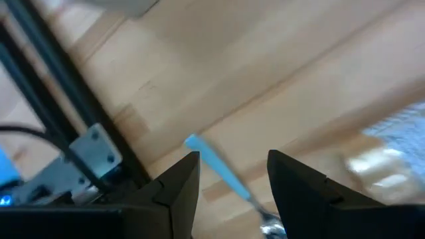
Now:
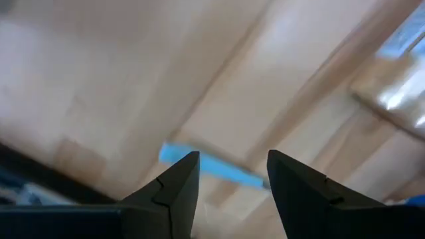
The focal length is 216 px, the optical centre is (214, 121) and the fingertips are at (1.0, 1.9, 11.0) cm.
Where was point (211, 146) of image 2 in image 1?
[221, 150]
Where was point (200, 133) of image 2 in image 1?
[219, 137]
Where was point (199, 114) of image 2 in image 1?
[224, 124]
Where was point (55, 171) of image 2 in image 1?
[112, 122]
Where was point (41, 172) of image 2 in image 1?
[105, 118]
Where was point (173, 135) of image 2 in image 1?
[201, 131]
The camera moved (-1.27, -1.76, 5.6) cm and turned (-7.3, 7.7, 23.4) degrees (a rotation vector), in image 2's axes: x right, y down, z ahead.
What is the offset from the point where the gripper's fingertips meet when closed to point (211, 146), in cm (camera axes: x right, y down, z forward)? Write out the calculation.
In image 1: (221, 150)
Lens distortion: small
Corrected for the turn = (221, 150) rotated by (7.3, -7.7, -23.4) degrees = (198, 124)
Shift in y = 124 - 146 = -22 px
Pixels from centre = 124 - 121 = 3 px
Depth = (focal length * move down - pixels from centre * move ahead) / shift = (216 * (-1.76) - 3 * 5.6) / (-22) = (-380.16 - 16.8) / (-22) = -396.96 / (-22) = 18.0 cm
Right of the camera = (x - centre x) * depth / focal length = (211 - 214) * 18.0 / 216 = -0.2 cm
Down from the camera = (y - centre y) * depth / focal length = (146 - 121) * 18.0 / 216 = 2.1 cm
From the fingertips = (right, down, depth) - fingertips = (-0.2, 2.1, 18.0) - (1.0, 1.9, 11.0) = (-1.2, 0.2, 7.0) cm
Would closing now pinch that exact spot? no
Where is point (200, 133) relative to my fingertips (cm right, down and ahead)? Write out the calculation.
In image 1: (219, 137)
Lens distortion: small
Corrected for the turn = (219, 137) rotated by (7.3, -7.7, -23.4) degrees = (191, 113)
Shift in y = 113 - 133 = -20 px
Pixels from centre = 113 - 121 = -8 px
Depth = (focal length * move down - pixels from centre * move ahead) / shift = (216 * (-1.76) - (-8) * 5.6) / (-20) = (-380.16 - (-44.8)) / (-20) = -335.36 / (-20) = 16.8 cm
Right of the camera = (x - centre x) * depth / focal length = (200 - 214) * 16.8 / 216 = -1.1 cm
Down from the camera = (y - centre y) * depth / focal length = (133 - 121) * 16.8 / 216 = 0.9 cm
From the fingertips = (right, down, depth) - fingertips = (-1.1, 0.9, 16.8) - (1.0, 1.9, 11.0) = (-2.1, -1.0, 5.8) cm
Would closing now pinch that exact spot? no
